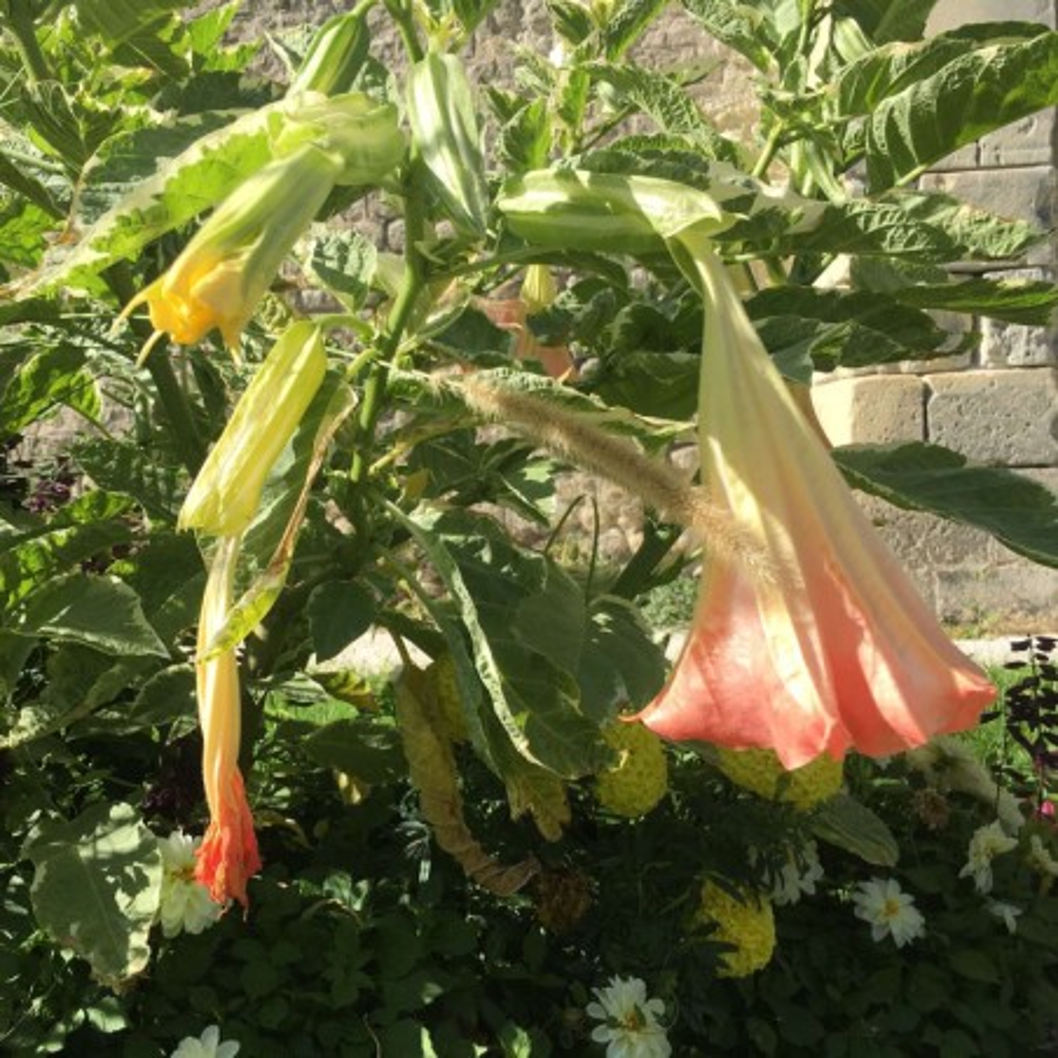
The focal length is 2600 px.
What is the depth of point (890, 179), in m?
1.444
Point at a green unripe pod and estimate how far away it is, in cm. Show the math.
Location: (333, 55)
Edges: (293, 92), (361, 15)
Apparent size = √((361 - 293)² + (92 - 15)²) = 103 px
True size ≈ 4.9 cm
Distance = focal length · true size / apparent size = 2600 · 4.9 / 103 = 123.7 cm
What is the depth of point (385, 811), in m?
1.741
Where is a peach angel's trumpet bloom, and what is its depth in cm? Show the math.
Location: (813, 588)
Edges: (686, 232), (850, 747)
Apparent size = √((850 - 686)² + (747 - 232)²) = 540 px
True size ≈ 23.0 cm
Distance = focal length · true size / apparent size = 2600 · 23.0 / 540 = 110.7 cm
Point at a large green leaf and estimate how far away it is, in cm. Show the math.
Location: (502, 651)
Edges: (445, 513), (565, 775)
Apparent size = √((565 - 445)² + (775 - 513)²) = 288 px
True size ≈ 15.5 cm
Distance = focal length · true size / apparent size = 2600 · 15.5 / 288 = 139.9 cm
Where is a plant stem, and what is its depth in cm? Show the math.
Location: (392, 331)
Edges: (356, 483), (415, 160)
Apparent size = √((415 - 356)² + (483 - 160)²) = 328 px
True size ≈ 16.8 cm
Distance = focal length · true size / apparent size = 2600 · 16.8 / 328 = 133.2 cm
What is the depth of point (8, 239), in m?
1.519
